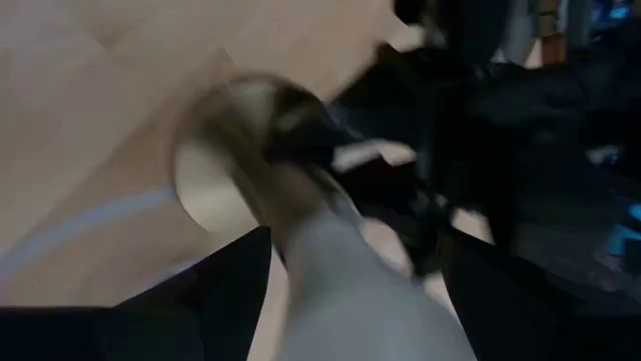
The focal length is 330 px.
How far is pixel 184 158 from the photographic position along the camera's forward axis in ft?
0.798

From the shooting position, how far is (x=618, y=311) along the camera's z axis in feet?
0.181

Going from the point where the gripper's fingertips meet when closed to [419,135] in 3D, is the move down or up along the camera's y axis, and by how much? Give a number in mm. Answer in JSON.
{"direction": "up", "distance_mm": 39}

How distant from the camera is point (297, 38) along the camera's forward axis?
304 mm

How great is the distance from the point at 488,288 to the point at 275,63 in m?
0.264

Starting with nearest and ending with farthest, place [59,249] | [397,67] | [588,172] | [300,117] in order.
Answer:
1. [588,172]
2. [397,67]
3. [300,117]
4. [59,249]

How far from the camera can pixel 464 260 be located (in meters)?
0.089

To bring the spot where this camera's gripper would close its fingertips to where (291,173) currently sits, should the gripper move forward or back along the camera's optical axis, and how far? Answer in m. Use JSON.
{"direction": "forward", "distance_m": 0.055}

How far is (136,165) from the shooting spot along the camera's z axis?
223mm

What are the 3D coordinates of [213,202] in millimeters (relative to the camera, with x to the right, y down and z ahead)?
(-89, 16, 265)

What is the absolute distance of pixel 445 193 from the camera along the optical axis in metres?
0.171

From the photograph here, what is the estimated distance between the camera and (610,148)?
156mm

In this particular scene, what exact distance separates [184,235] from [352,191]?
0.485ft

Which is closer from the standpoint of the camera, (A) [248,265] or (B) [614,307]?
(B) [614,307]

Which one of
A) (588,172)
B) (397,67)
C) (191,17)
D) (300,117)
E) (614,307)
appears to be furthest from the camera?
(191,17)

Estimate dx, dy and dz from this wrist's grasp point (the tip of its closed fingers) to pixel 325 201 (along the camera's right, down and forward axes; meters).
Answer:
(-0.010, -0.010, 0.035)

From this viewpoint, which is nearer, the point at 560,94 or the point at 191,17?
the point at 560,94

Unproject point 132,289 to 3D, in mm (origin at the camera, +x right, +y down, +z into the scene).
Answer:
(-138, 78, 234)

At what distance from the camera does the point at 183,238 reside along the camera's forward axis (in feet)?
0.841

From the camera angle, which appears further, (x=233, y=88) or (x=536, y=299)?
(x=233, y=88)

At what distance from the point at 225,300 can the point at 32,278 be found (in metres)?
0.196

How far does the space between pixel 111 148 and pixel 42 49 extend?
2.49 inches

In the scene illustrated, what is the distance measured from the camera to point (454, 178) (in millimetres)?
163

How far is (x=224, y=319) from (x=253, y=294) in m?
0.019

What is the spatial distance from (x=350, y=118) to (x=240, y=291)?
0.095 metres

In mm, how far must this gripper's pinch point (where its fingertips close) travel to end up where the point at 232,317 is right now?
48

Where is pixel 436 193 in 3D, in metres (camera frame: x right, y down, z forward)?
(0.062, 0.006, 0.179)
